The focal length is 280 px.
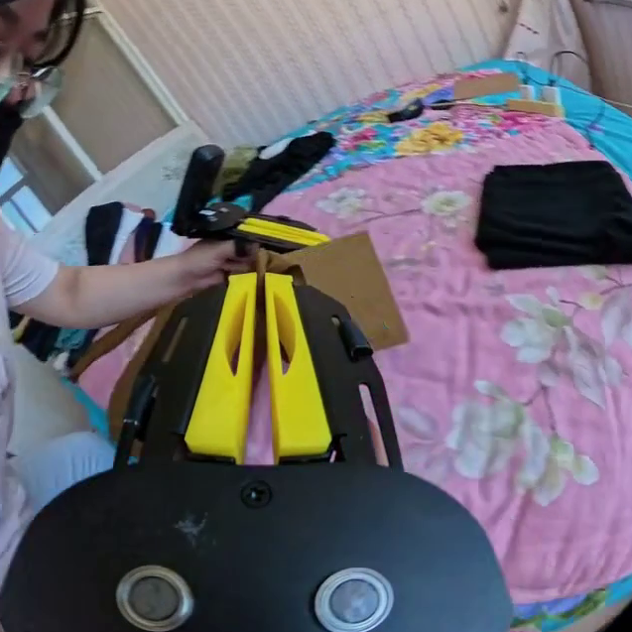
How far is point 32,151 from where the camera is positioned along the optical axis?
185.7 centimetres

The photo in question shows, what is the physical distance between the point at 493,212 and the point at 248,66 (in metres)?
1.795

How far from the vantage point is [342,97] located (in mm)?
1370

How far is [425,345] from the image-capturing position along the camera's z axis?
34.7 centimetres

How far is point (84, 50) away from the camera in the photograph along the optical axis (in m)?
1.066

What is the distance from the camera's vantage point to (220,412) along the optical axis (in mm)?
66

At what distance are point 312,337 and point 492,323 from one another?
1.078 feet

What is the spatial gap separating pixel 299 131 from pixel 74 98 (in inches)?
93.40

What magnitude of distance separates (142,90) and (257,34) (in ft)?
3.730

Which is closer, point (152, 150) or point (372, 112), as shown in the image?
point (372, 112)

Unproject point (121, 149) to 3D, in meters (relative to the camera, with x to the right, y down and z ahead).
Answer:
(-1.723, -1.494, 1.790)

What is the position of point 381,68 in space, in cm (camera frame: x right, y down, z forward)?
(45.4, -134.7, 117.1)

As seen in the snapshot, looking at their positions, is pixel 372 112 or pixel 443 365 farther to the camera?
pixel 372 112

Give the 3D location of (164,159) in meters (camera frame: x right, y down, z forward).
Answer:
(-0.994, -1.047, 1.473)

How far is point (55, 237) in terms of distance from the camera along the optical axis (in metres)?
0.967

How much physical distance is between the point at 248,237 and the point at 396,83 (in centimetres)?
163.1

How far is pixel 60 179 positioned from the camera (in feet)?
7.200

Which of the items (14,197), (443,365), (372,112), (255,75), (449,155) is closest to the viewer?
(443,365)

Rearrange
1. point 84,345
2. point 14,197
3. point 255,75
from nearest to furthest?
1. point 84,345
2. point 255,75
3. point 14,197

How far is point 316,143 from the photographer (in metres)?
0.920

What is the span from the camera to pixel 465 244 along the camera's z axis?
41.9 centimetres

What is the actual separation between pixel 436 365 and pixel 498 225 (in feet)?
0.808

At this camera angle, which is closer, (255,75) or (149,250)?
(149,250)
